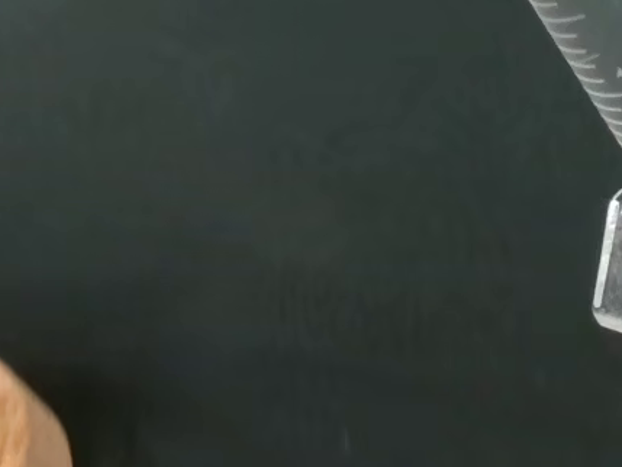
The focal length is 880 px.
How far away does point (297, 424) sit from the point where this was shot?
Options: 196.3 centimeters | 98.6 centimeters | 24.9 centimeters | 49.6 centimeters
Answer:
24.9 centimeters
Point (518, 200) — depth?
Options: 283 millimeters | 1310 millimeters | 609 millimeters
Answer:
283 millimeters
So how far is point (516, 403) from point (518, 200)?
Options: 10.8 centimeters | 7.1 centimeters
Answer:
7.1 centimeters
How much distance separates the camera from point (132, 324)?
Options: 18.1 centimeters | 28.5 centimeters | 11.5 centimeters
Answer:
28.5 centimeters
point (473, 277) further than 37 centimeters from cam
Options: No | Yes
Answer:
No
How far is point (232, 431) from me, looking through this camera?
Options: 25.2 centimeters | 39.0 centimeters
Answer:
25.2 centimeters
